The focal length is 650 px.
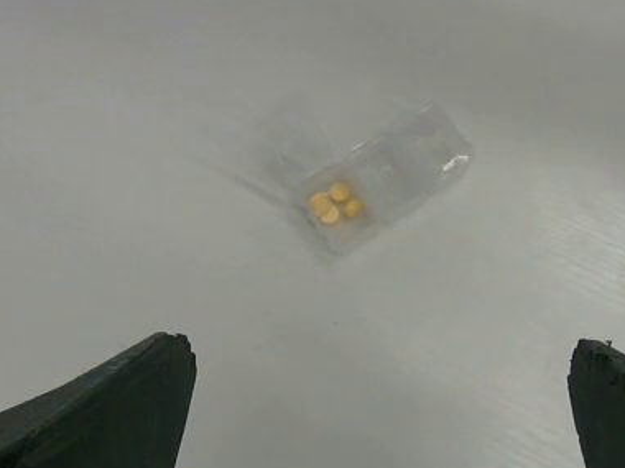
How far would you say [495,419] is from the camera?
300 millimetres

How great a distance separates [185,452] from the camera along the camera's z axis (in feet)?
1.046

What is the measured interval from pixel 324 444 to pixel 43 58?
0.266 meters

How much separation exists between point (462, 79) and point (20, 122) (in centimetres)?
24.5

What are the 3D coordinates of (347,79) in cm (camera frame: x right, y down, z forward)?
(2.0, -8.4, 36.0)

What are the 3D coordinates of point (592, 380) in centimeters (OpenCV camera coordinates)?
(5.7, 3.0, 12.4)

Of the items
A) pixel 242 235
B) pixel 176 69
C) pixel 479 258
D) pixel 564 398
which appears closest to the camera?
pixel 564 398

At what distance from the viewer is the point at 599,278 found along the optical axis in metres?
0.311

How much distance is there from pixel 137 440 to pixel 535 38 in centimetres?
31.4

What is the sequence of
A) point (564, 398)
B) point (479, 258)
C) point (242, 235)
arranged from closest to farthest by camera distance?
point (564, 398) < point (479, 258) < point (242, 235)

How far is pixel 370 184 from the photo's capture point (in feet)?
1.121

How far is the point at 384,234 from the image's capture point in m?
0.333

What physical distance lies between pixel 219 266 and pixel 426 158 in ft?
0.401

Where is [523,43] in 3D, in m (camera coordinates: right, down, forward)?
(0.117, -0.106, 0.351)

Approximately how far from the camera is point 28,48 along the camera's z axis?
1.289 feet

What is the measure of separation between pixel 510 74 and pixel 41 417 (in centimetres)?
31.0

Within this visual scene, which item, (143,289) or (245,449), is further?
(143,289)

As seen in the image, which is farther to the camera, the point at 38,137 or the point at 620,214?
the point at 38,137

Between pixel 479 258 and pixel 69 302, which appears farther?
pixel 69 302

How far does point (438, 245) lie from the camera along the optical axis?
328mm

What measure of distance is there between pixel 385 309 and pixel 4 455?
25.0 cm

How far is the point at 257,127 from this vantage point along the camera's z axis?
36.0 centimetres

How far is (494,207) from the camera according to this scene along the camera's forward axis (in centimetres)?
32.9
